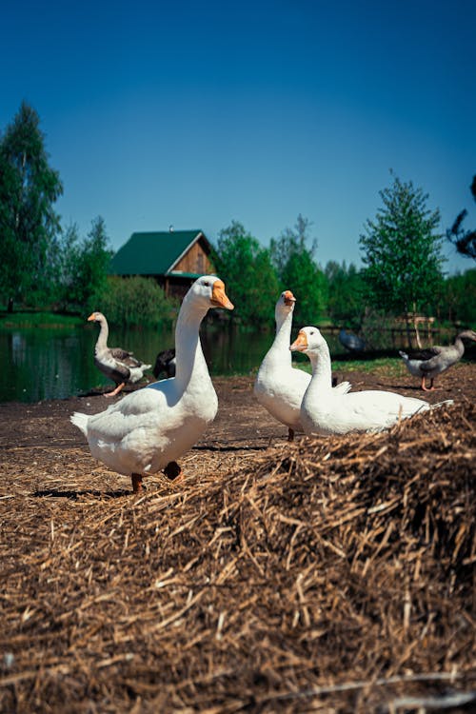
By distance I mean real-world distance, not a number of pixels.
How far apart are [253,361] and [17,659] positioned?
67.7ft

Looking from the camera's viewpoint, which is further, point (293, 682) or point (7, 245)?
point (7, 245)

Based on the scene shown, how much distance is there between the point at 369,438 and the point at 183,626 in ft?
5.72

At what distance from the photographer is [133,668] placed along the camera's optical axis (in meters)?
2.46

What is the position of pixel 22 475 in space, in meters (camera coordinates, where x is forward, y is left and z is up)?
(6.27, 2.37, -1.30)

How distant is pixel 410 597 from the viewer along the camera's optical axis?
9.10 ft

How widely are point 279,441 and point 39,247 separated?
4448 cm

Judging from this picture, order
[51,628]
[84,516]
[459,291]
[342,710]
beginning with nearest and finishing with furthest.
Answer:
[342,710]
[51,628]
[84,516]
[459,291]

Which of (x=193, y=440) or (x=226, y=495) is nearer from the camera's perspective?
(x=226, y=495)

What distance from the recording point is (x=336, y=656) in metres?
2.48

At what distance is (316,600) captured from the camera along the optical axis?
2852 millimetres

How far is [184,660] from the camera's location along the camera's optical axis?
2520 millimetres

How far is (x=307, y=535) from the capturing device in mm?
3236

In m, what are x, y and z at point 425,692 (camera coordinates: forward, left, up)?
(2.21, -0.72, -1.30)

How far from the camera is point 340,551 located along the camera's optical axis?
10.1 feet

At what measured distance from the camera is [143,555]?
348 cm

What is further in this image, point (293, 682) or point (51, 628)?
point (51, 628)

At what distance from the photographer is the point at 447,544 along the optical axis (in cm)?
296

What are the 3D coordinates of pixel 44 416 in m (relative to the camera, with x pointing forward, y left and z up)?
(10.68, 3.63, -1.11)

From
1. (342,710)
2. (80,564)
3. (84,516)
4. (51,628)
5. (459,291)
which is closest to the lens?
(342,710)

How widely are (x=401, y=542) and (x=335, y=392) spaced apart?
3.04 m

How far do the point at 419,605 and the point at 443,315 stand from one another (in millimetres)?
45349

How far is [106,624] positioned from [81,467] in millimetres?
4000
